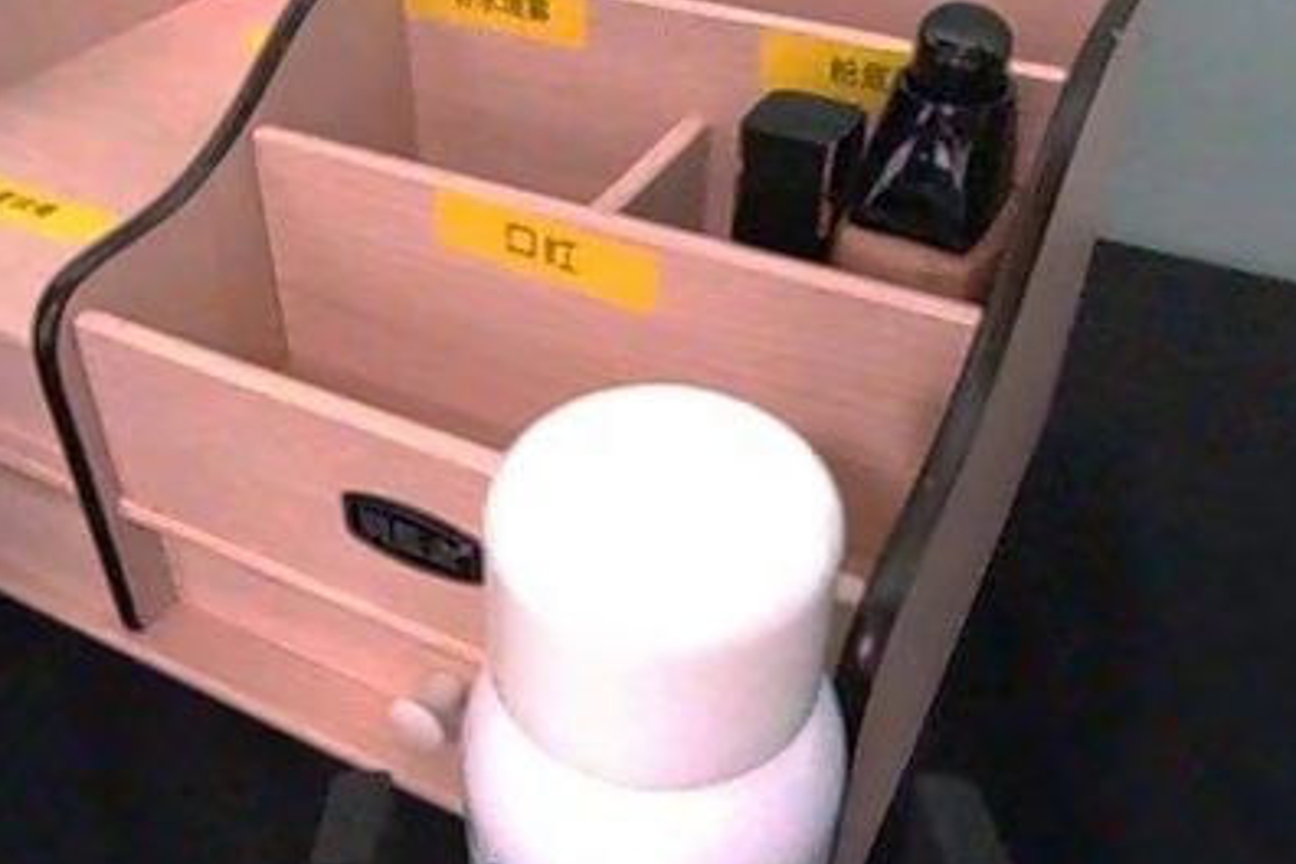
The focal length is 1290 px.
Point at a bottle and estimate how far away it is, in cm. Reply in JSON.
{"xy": [656, 754], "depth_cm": 12.4}
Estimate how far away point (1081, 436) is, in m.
0.36
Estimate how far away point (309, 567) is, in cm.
25.4
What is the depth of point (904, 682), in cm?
22.1
